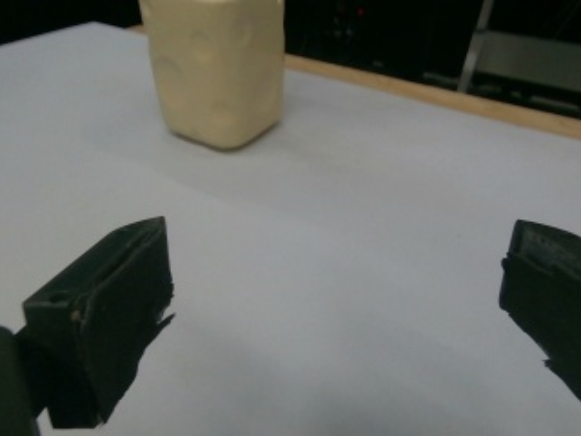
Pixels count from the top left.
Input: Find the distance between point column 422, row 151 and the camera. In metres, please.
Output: 0.317 m
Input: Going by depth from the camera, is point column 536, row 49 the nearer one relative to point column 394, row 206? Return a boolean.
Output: False
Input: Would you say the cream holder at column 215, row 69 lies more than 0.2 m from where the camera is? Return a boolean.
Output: True
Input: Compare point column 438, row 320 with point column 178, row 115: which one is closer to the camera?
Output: Point column 438, row 320
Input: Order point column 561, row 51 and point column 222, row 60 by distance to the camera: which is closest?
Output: Point column 222, row 60
